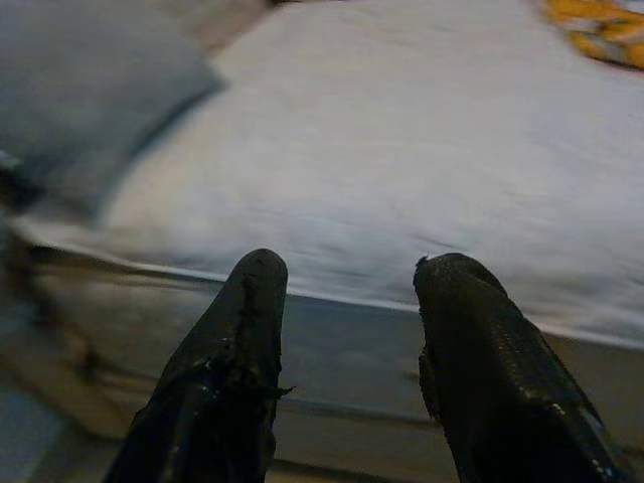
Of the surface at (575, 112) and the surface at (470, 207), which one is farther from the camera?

surface at (575, 112)

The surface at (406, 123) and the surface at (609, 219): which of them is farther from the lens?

surface at (406, 123)

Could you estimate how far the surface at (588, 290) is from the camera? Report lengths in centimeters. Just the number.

39.3

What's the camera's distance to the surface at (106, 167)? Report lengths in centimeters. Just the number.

47.6

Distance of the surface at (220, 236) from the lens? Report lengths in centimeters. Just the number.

46.5

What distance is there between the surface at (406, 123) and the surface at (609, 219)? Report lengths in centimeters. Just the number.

26.7

